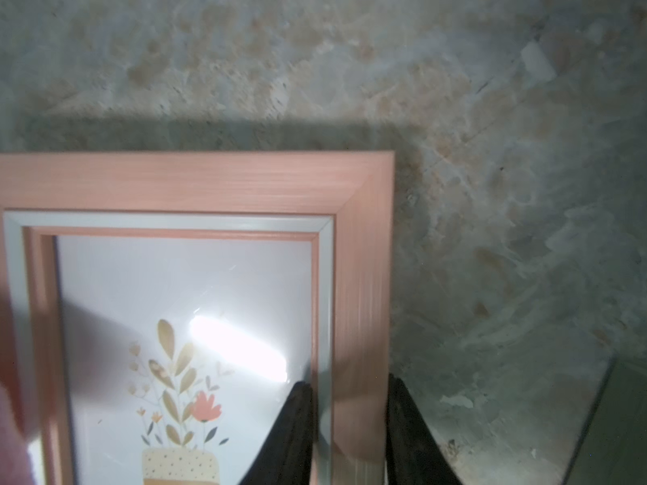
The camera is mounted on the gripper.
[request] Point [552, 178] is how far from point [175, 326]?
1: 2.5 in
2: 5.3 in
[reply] 2
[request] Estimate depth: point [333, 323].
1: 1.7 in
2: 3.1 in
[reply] 2
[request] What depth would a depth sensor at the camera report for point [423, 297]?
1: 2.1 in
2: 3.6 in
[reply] 2
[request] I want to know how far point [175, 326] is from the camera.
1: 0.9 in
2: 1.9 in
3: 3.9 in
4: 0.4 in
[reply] 3
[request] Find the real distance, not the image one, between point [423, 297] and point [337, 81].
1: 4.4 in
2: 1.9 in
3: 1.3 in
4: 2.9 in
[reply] 4
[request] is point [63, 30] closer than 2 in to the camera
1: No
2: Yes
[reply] 1
